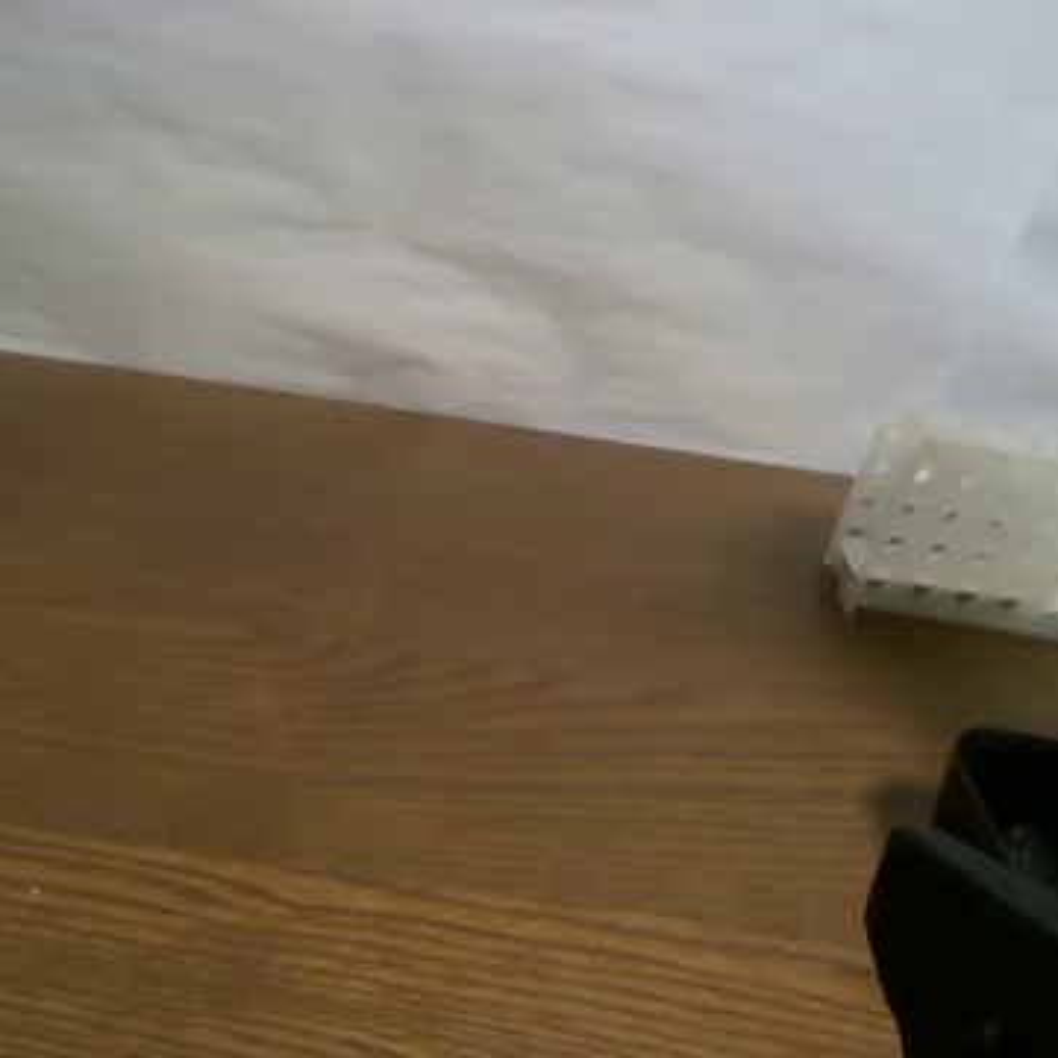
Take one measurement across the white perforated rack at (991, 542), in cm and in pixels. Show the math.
Actual span ≈ 10.1 cm
Opposite edges: (1016, 634), (1053, 432)
Span in the image = √((1053 − 1016)² + (634 − 432)²) = 205 px
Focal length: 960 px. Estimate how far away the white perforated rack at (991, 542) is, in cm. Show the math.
Depth = focal length × actual span ÷ span in the image = 960 × 10.1 ÷ 205 = 47.3 cm
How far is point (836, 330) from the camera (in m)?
0.589
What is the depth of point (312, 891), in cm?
30.1
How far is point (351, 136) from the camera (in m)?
0.560
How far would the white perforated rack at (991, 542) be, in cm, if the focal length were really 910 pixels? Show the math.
Depth = focal length × actual span ÷ span in the image = 910 × 10.1 ÷ 205 = 44.8 cm
